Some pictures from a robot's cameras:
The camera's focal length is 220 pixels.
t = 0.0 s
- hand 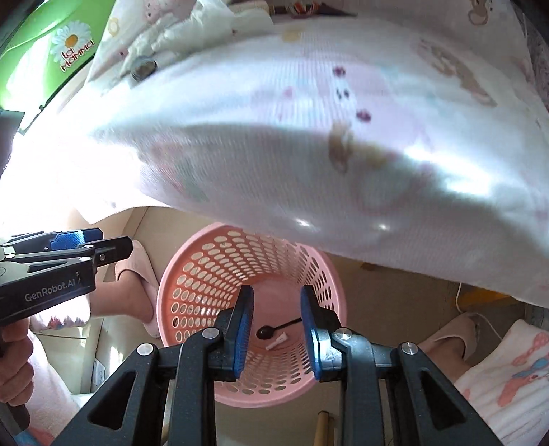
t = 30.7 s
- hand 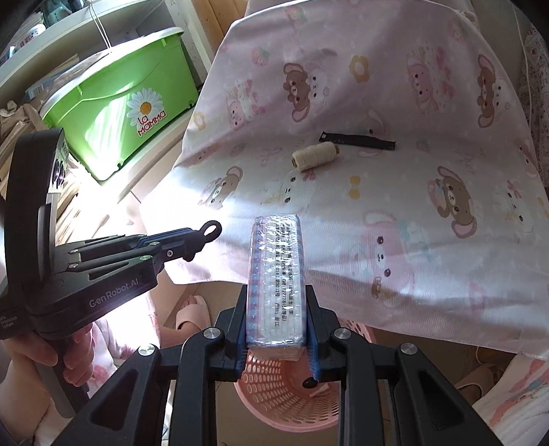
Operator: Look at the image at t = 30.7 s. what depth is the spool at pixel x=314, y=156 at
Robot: 9.1 inches
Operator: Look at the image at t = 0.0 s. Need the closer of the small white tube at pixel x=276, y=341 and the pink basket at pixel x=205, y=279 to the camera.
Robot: the pink basket
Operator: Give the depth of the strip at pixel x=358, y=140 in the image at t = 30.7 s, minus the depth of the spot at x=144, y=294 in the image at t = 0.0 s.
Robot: -7.3 inches
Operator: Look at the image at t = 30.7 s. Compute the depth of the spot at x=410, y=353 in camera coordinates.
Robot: 2.3 inches
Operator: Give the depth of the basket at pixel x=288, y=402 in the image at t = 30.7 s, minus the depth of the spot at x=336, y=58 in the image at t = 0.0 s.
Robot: 10.4 inches
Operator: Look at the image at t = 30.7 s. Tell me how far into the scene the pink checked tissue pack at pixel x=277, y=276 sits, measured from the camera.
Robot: 4.0 inches
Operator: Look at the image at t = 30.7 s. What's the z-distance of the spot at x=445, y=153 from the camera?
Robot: 8.1 inches
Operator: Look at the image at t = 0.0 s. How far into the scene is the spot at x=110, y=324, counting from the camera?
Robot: 18.3 inches
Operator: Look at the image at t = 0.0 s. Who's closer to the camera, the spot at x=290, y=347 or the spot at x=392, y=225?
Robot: the spot at x=392, y=225
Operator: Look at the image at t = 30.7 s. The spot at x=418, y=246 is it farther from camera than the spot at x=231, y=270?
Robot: no
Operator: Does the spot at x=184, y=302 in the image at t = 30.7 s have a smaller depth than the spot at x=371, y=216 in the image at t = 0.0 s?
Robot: no
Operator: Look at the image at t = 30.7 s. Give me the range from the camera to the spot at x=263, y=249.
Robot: 4.4 inches
